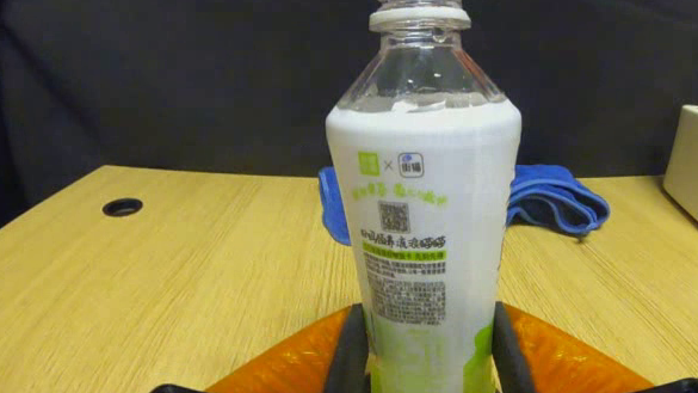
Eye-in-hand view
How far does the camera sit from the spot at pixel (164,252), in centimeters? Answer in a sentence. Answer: Seen from the camera, the spot at pixel (164,252) lies at a depth of 34.2 cm.
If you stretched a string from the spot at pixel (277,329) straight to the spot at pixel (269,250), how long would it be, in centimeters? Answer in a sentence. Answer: As the crow flies, the spot at pixel (277,329) to the spot at pixel (269,250) is 11.5 cm.
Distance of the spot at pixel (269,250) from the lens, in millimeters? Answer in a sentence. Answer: Along the camera's viewing axis, the spot at pixel (269,250) is 357 mm out.
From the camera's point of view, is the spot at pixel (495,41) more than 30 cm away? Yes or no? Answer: Yes
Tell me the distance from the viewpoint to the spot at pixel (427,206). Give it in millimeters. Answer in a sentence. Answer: The depth of the spot at pixel (427,206) is 98 mm.
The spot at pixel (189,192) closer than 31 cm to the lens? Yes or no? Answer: No
